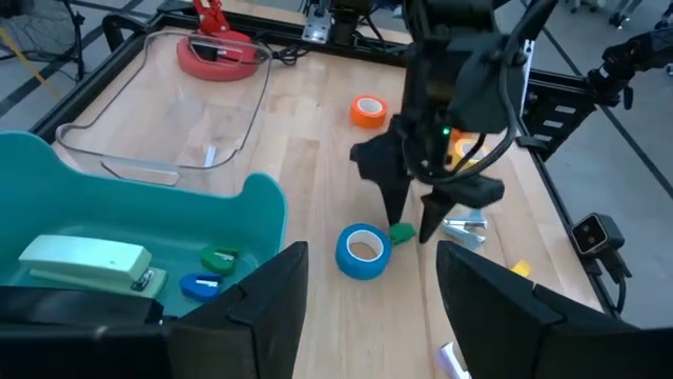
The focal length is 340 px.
The real-world distance between the pale green stapler located at (90, 262) and the remover located at (403, 234) is approximately 31.7 cm.
As the crow flies, the surface at (283, 175) to the surface at (366, 258) is 16.6 cm.
The remover located at (403, 234) sits 41.3 cm from the camera.
